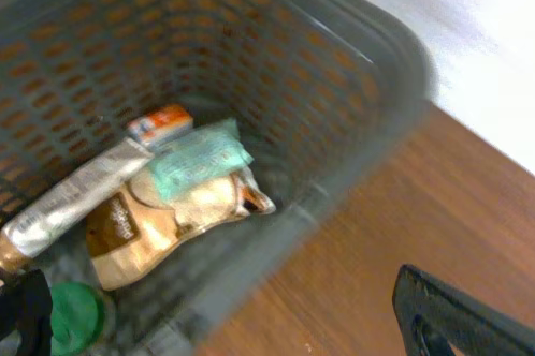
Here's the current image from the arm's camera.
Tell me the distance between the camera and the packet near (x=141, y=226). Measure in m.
0.428 meters
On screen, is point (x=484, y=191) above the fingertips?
yes
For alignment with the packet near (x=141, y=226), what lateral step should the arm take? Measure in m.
left by 0.104 meters
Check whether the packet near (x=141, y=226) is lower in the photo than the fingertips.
no
